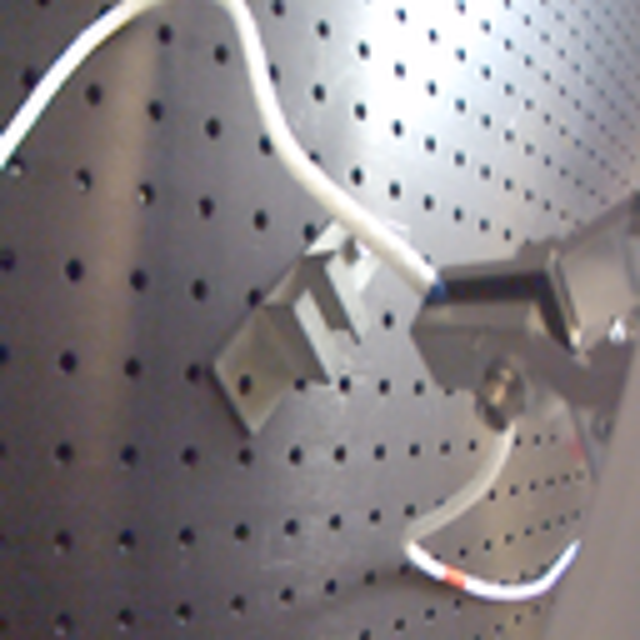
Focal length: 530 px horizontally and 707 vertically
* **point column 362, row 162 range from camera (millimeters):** 248
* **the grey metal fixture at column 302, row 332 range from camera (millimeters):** 198
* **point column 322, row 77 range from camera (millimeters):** 233
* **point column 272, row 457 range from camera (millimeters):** 221
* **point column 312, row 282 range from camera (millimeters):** 218
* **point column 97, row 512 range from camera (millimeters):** 178
